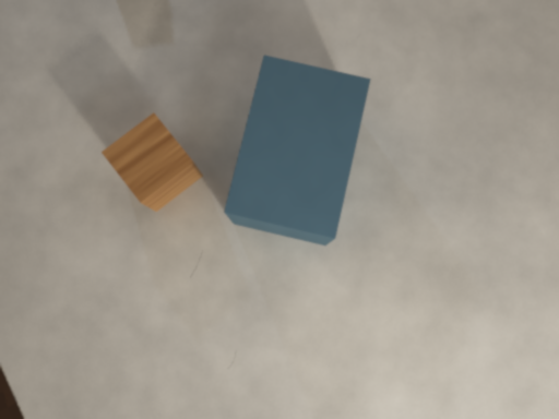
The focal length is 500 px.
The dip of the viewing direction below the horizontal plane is 82 degrees.
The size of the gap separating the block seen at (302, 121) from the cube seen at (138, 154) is 3 cm.
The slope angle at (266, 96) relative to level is 0 degrees.
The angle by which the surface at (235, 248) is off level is 0 degrees.
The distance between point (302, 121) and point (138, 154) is 12 cm.
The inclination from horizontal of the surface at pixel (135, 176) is 0 degrees.
